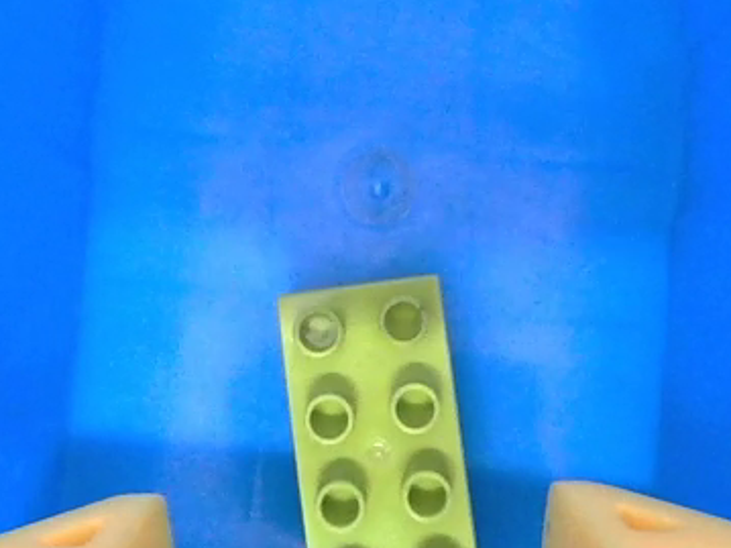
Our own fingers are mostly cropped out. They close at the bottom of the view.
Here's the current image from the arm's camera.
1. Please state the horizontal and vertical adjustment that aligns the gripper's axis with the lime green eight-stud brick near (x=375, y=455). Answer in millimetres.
Move the gripper 4 mm to the right and 29 mm down.
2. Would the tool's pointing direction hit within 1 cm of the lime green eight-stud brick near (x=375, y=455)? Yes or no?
No.
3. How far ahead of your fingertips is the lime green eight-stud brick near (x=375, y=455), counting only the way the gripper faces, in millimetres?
About 46 mm along the axis.
